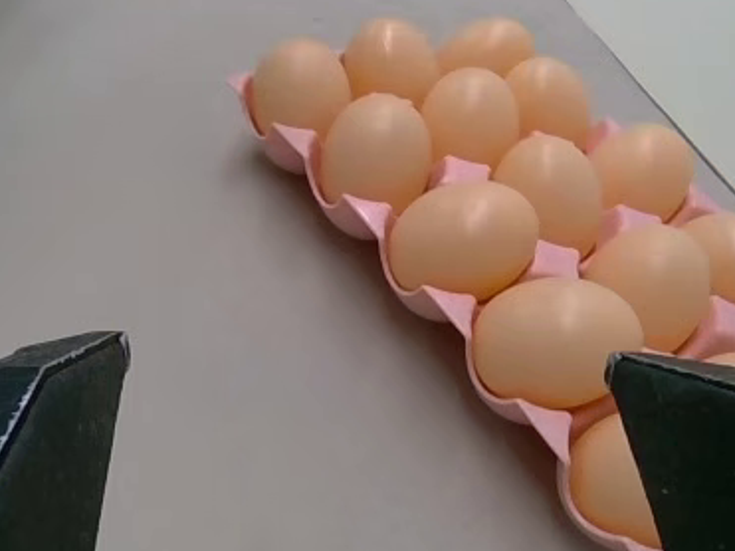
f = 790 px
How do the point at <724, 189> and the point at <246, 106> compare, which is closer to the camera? Pretty sure it's the point at <246, 106>.
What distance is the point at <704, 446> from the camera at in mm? Approximately 83 mm.
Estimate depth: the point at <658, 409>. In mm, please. Its depth is about 94 mm.
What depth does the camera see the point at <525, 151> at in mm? It's about 299 mm away.
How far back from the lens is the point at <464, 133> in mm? Close to 306 mm.
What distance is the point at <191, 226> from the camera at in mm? I'd estimate 287 mm.
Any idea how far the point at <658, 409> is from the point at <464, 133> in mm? approx 224 mm
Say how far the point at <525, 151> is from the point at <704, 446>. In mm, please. 226 mm or so.
